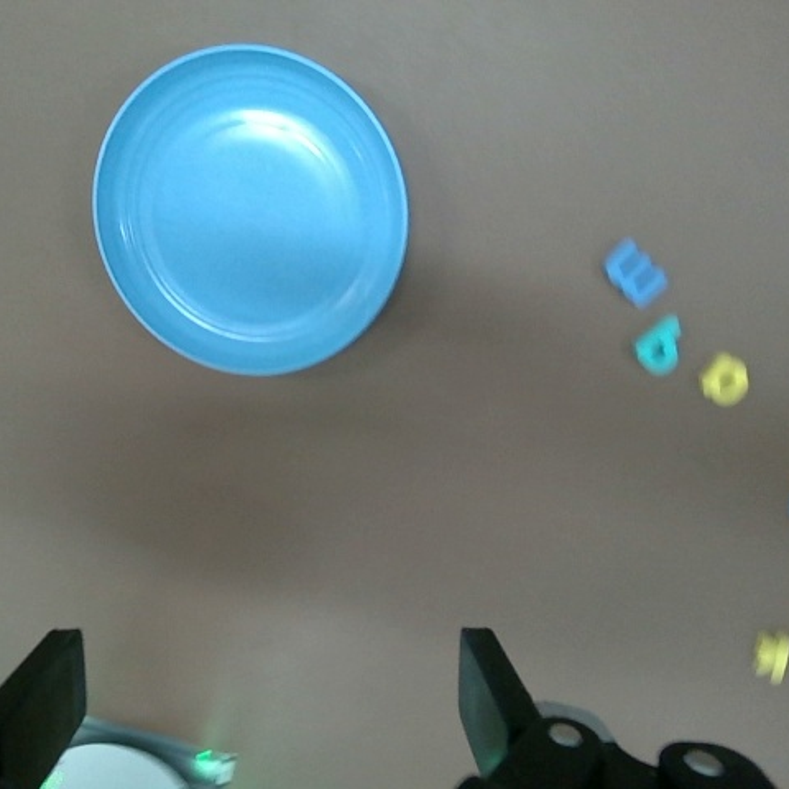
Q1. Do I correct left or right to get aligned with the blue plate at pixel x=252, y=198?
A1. left

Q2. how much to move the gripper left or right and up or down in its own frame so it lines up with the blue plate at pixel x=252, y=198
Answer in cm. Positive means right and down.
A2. -3.0, -17.0

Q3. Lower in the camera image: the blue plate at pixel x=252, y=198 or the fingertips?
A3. the fingertips

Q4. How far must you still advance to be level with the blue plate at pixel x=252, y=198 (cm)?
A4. 25.8

